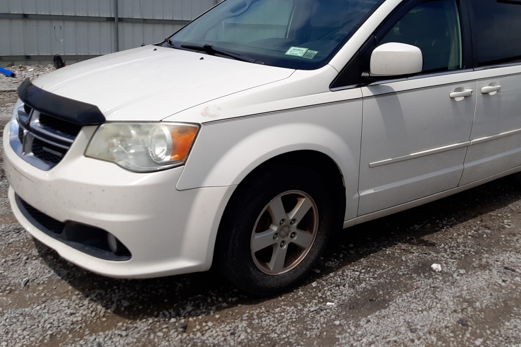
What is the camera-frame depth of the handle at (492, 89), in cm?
340.0
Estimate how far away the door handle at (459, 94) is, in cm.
317.2
